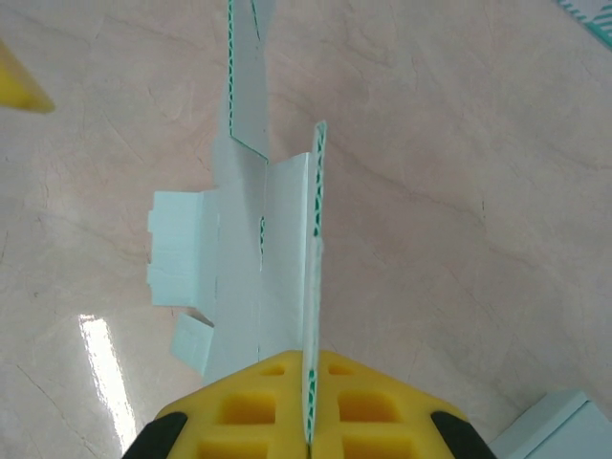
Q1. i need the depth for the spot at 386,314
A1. 12.3 in

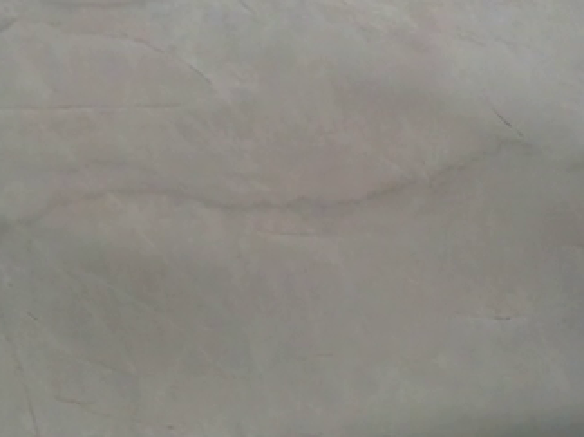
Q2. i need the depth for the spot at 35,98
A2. 12.2 in

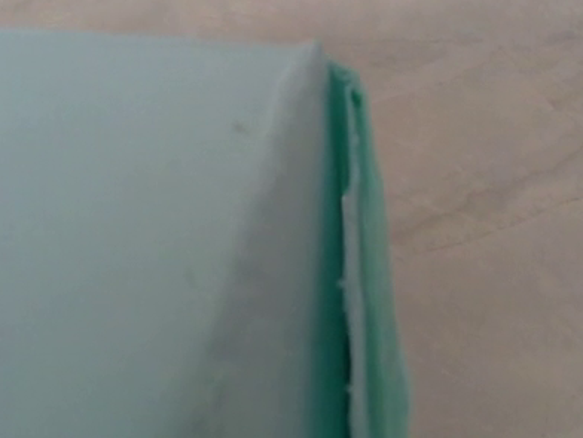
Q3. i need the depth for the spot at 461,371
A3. 8.0 in

